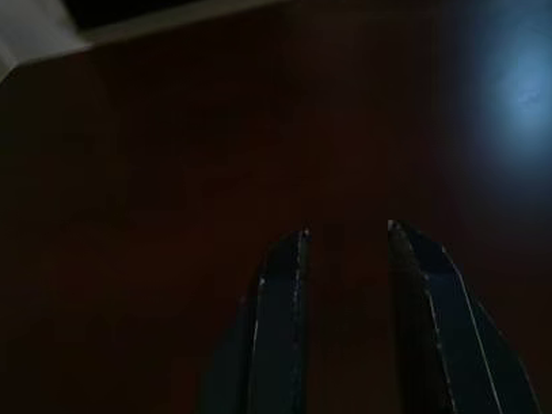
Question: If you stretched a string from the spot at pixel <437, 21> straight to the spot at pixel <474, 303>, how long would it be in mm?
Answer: 389

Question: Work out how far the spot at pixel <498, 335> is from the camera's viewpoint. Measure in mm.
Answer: 76

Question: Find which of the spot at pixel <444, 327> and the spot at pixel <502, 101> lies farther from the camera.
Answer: spot at pixel <502, 101>

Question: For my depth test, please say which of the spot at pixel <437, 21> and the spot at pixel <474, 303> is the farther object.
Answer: spot at pixel <437, 21>

